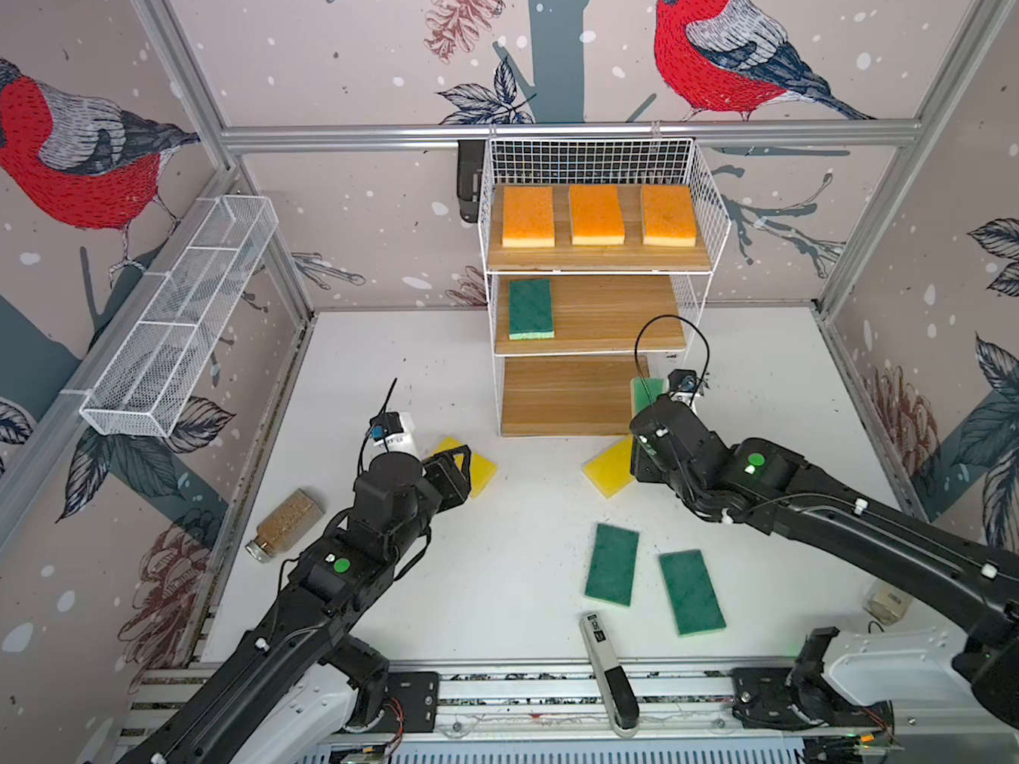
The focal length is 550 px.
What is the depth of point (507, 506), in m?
0.95
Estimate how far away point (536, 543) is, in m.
0.89
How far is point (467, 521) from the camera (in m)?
0.93
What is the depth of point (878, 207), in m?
1.06
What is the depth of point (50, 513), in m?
0.65
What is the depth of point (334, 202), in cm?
107.7
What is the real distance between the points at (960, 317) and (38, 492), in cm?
125.2
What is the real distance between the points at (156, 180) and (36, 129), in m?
0.19
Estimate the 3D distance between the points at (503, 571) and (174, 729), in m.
0.49
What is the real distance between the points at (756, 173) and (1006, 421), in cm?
56.6
